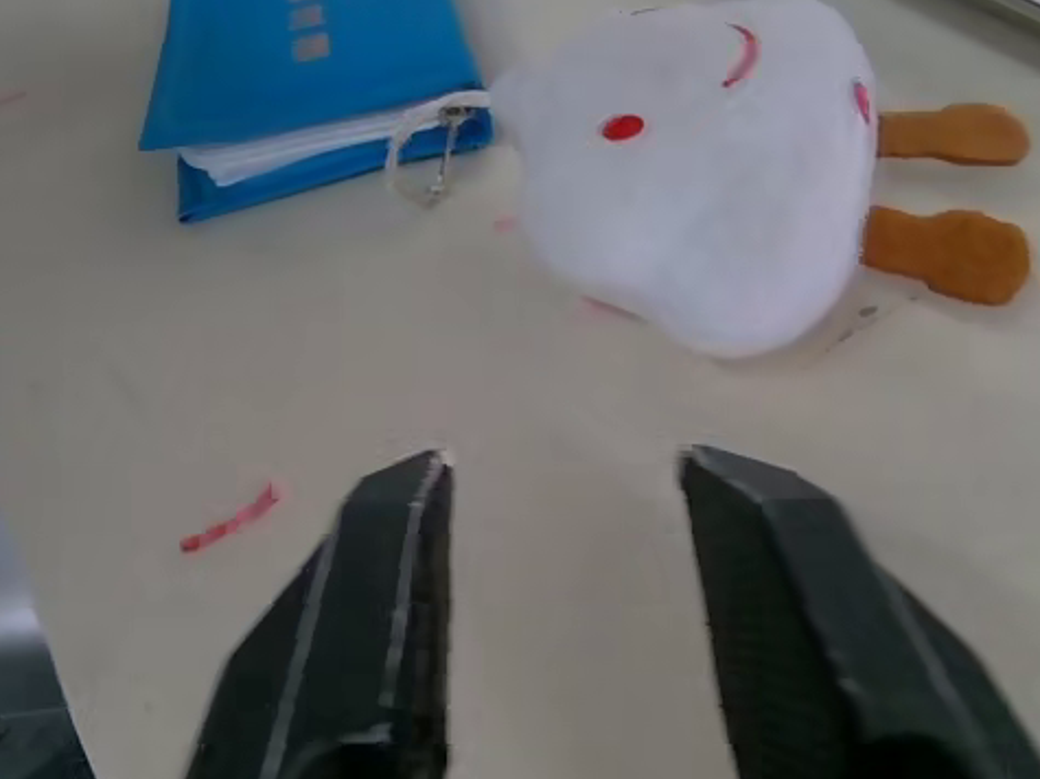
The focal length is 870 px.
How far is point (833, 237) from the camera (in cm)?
15.4
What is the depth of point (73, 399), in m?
0.197
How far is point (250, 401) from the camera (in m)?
0.188
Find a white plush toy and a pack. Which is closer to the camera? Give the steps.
White plush toy: pixel (714, 165), depth ~ 15.7 cm
Pack: pixel (307, 36), depth ~ 24.3 cm
Depths: 15.7 < 24.3
Closer: white plush toy
